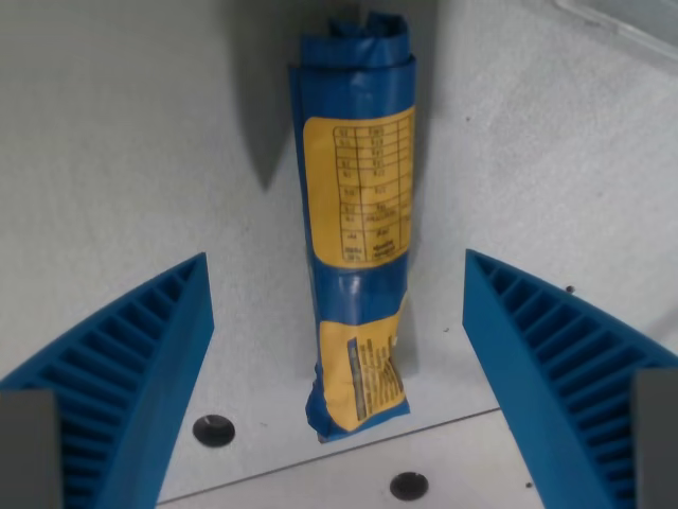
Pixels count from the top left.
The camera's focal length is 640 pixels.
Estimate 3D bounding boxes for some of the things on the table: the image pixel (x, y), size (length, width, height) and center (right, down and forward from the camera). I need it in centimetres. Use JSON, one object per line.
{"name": "blue plastic wrapped package", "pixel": [353, 88], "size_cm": [14.6, 3.7, 3.4], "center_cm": [0.5, -0.3, 22.2]}

